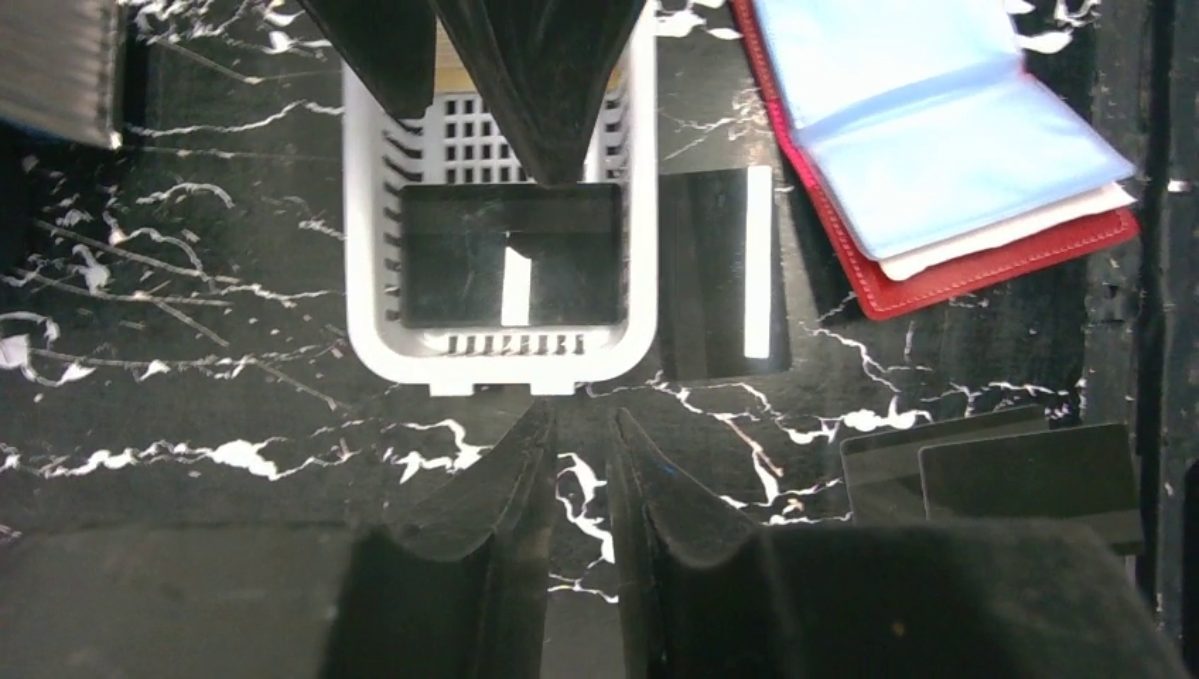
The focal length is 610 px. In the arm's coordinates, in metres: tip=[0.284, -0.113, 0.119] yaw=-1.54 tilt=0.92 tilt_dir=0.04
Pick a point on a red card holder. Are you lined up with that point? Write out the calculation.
Red card holder: pixel (888, 297)
Going straight down, the gripper lands at: (583, 398)
Error right in the image: about 0.112 m
Error up in the image: about 0.038 m
Image right, in the arm's axes = (cos(yaw), sin(yaw)) = (cos(-1.54), sin(-1.54)) = (0.031, -1.000)
Image up, in the arm's axes = (-sin(yaw), cos(yaw)) = (1.000, 0.031)
Move = error right * image right + error up * image up = 0.112 * (0.031, -1.000) + 0.038 * (1.000, 0.031) = (0.041, -0.111) m
New position = tip + move = (0.284, -0.113) + (0.041, -0.111) = (0.325, -0.224) m
Length of the move = sqrt(0.041^2 + (-0.111)^2) = 0.118 m
Lined up (within 0.02 m)? 0.118 >= 0.02, so no
